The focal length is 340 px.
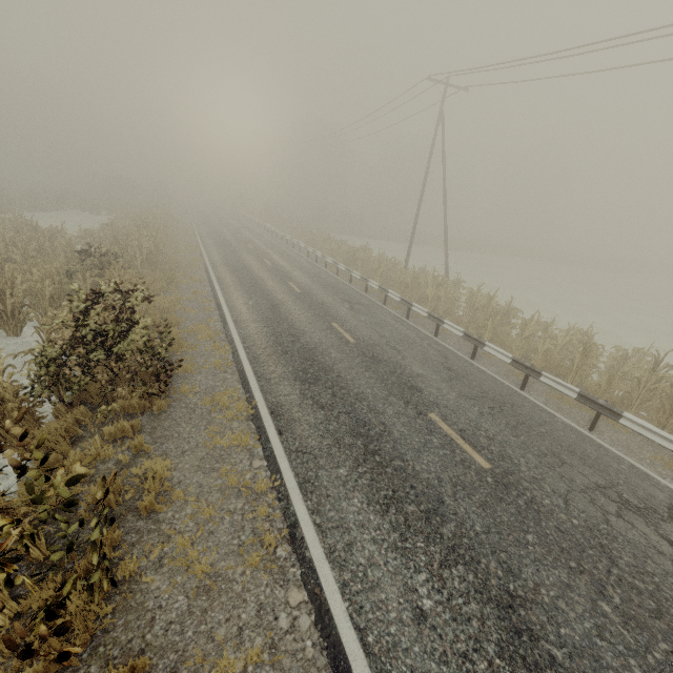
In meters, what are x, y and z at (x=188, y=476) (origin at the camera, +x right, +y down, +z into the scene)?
(-2.50, 2.38, 5.70)

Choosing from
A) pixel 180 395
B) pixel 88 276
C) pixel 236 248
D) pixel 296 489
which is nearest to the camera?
pixel 296 489

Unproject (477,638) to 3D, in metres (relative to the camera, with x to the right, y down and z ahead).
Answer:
(1.61, 3.44, 3.83)

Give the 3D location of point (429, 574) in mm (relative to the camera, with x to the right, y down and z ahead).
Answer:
(1228, 3144, 4441)

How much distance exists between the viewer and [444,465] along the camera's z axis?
20.7 ft

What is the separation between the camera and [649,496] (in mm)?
6320

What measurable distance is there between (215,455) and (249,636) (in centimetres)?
297

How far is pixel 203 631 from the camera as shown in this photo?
377 centimetres

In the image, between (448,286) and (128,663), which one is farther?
(448,286)

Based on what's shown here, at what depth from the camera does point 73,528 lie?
3832 millimetres

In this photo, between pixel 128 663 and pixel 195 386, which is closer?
pixel 128 663

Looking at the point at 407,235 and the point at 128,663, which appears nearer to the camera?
the point at 128,663

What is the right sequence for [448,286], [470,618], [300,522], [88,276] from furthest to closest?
1. [448,286]
2. [88,276]
3. [300,522]
4. [470,618]

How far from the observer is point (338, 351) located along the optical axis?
10.4m
